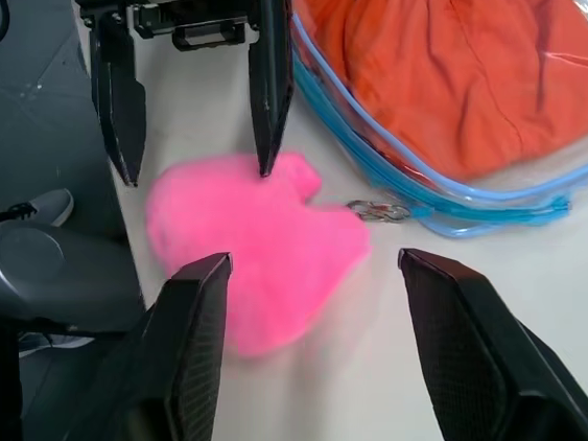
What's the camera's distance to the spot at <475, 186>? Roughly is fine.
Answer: 23 cm
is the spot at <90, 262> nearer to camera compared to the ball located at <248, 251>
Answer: Nope
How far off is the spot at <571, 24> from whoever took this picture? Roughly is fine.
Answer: 25 cm
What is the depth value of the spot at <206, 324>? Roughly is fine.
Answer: 7 cm
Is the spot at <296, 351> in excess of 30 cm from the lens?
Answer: Nope
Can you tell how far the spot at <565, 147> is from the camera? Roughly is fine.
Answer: 23 cm
